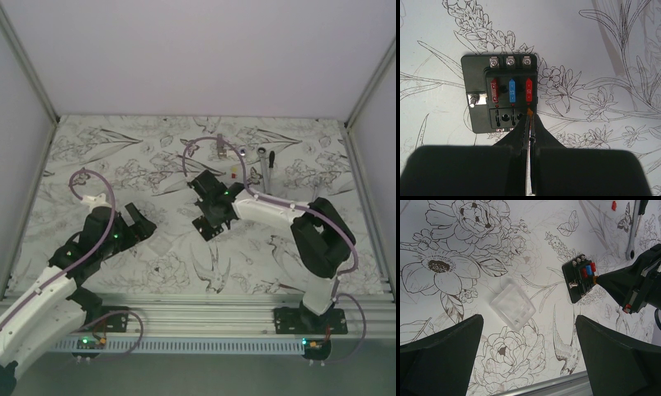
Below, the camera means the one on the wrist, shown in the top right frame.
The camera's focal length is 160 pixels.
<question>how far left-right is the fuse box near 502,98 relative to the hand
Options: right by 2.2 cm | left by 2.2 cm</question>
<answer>left by 2.2 cm</answer>
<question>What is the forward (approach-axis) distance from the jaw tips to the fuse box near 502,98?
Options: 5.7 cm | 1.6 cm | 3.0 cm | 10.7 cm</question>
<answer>1.6 cm</answer>
